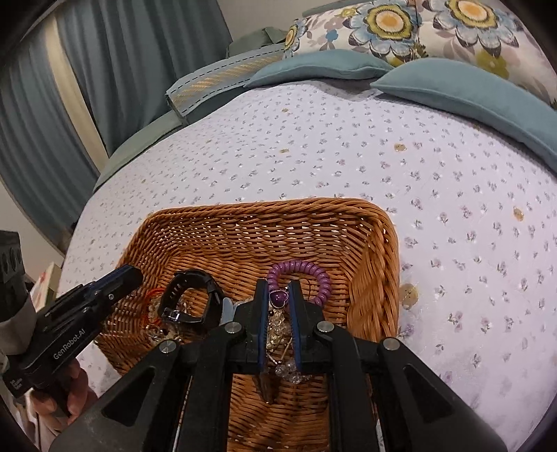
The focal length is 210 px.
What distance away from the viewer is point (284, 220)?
18.2 cm

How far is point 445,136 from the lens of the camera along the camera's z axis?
265 mm

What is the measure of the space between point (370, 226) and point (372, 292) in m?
0.049

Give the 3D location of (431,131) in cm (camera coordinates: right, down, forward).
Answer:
(27.9, -18.2, 28.2)

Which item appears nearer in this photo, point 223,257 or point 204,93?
point 223,257

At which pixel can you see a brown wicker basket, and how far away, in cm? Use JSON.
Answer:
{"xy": [222, 222], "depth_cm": 20.9}

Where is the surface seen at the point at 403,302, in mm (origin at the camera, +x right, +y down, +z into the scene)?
(105, 59, 150)

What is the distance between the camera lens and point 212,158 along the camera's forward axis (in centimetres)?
44.2

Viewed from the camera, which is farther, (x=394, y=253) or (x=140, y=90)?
(x=140, y=90)

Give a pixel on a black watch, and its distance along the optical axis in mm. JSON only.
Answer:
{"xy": [191, 296], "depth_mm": 204}

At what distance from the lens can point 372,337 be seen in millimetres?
95

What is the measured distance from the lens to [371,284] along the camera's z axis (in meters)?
0.122

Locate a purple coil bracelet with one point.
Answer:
(306, 271)

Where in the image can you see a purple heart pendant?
[278, 299]

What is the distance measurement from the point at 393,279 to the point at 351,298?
58 millimetres

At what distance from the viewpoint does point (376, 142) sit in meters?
0.318

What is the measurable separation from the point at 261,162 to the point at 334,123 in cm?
18.6

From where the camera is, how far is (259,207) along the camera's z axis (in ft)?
0.612

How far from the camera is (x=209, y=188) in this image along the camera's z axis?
359mm

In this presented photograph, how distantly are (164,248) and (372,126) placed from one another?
414 millimetres

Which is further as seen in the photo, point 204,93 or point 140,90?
point 140,90
